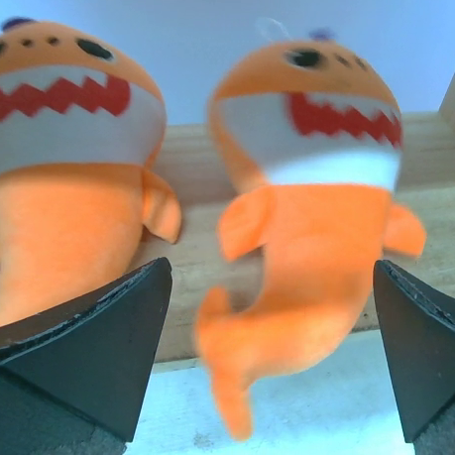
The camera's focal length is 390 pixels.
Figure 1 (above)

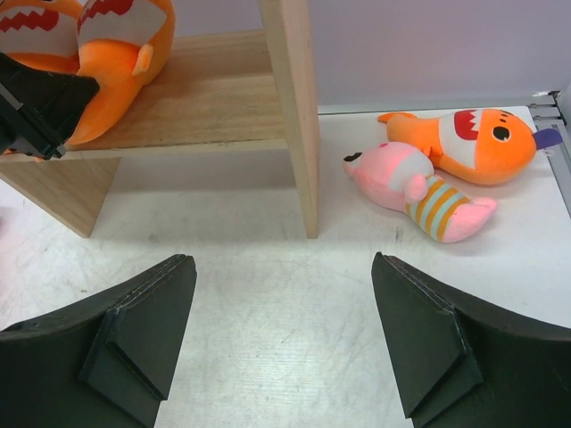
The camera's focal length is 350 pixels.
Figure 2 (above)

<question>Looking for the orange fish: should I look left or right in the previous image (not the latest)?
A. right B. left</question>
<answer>A. right</answer>
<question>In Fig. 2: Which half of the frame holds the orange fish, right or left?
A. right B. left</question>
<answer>A. right</answer>
